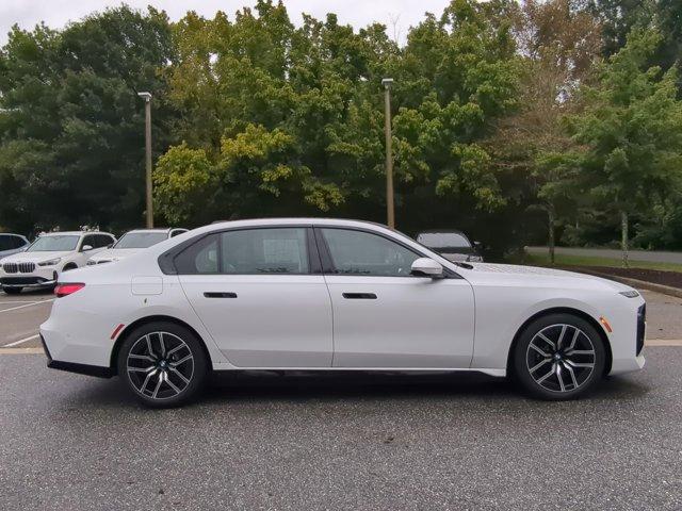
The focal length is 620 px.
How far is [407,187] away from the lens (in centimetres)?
2594

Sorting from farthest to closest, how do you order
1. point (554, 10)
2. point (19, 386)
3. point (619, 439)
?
point (554, 10) → point (19, 386) → point (619, 439)

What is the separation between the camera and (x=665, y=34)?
125 feet

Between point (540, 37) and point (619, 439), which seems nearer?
point (619, 439)

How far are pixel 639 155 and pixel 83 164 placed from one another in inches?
948

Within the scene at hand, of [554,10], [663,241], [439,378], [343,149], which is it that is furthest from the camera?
[663,241]

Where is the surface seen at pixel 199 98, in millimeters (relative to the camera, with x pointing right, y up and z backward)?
(-6397, 7122, -27875)

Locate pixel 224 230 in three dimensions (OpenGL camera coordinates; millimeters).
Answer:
(-1008, 216, -5316)

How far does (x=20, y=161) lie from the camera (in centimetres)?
2939

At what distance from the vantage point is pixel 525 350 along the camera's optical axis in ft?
16.5

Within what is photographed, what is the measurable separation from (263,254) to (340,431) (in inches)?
63.5

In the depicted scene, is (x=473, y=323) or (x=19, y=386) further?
(x=19, y=386)

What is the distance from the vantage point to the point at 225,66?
2494 centimetres

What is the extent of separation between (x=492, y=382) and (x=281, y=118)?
19.1 metres

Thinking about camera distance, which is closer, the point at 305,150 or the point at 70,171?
the point at 305,150

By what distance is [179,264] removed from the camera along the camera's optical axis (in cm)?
520

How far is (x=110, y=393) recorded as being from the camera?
5.70 metres

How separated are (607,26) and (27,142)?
36651mm

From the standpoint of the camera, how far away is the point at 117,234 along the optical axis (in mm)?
32844

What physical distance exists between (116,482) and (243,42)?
23.2 m

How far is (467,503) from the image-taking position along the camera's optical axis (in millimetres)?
3354

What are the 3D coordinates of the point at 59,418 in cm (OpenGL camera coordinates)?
(-228, -132, -497)

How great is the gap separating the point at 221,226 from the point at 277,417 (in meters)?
1.70
